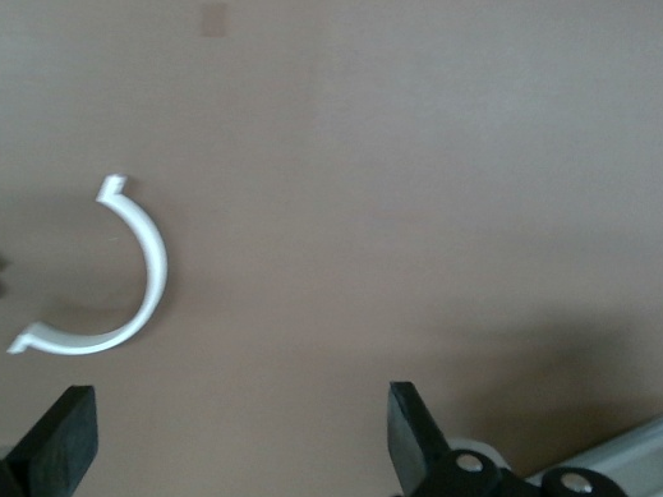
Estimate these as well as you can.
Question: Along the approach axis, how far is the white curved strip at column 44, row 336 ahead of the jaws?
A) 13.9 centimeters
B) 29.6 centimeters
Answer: B)

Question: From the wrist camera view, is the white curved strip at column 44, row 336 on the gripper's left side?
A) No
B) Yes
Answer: B)

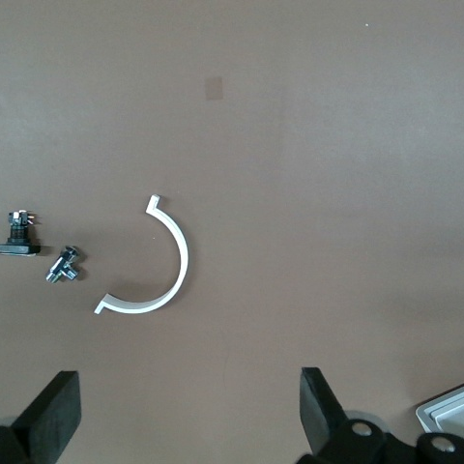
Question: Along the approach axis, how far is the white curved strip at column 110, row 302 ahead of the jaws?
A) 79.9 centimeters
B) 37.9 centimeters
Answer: B)

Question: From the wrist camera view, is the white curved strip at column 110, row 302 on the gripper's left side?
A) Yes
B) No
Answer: A)

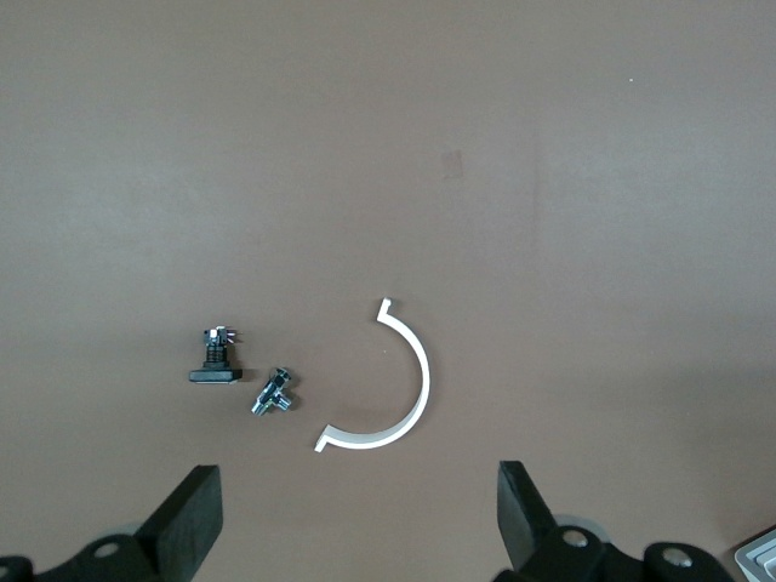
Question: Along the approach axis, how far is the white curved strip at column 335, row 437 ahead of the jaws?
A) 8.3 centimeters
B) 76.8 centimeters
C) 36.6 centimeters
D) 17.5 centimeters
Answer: C)

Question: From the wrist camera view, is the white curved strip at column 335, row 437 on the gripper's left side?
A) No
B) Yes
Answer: B)

